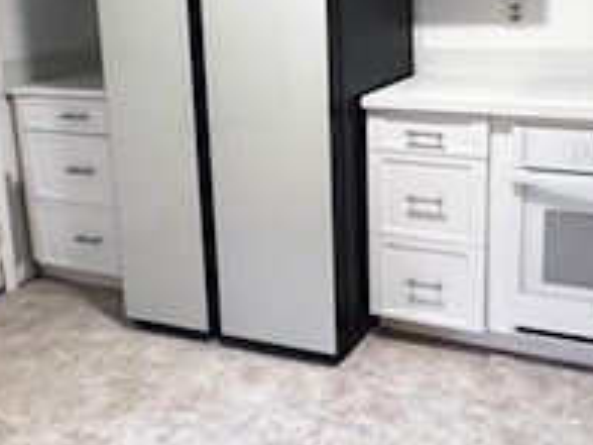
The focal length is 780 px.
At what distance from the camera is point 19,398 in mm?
2677

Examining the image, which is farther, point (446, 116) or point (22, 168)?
point (22, 168)

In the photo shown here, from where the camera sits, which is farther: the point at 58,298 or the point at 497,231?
the point at 58,298

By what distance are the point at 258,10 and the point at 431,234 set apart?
3.15ft

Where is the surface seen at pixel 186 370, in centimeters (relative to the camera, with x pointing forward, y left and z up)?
(280, 37, -50)

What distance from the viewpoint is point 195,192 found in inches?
110

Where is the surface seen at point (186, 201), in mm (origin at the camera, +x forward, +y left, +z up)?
(2830, 387, 87)

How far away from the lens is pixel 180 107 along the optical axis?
2.73 metres

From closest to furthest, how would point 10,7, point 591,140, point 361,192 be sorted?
point 591,140 < point 361,192 < point 10,7

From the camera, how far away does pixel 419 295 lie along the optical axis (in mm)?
2777

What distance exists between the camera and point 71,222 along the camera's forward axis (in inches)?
135

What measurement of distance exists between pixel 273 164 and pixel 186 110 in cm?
38

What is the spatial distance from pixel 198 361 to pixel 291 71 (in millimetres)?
1091

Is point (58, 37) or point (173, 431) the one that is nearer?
point (173, 431)

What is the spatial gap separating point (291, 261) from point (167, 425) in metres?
0.65

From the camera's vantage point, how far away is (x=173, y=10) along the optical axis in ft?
8.60

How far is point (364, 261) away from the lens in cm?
282

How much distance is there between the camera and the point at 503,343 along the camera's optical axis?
107 inches

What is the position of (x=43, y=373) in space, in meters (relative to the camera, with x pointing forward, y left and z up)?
(2.82, 0.86, -0.51)

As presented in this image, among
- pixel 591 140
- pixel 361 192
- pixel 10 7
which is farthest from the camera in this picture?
pixel 10 7

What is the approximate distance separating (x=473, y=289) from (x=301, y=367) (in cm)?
65

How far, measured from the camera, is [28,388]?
2732mm

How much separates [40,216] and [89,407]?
3.87 feet
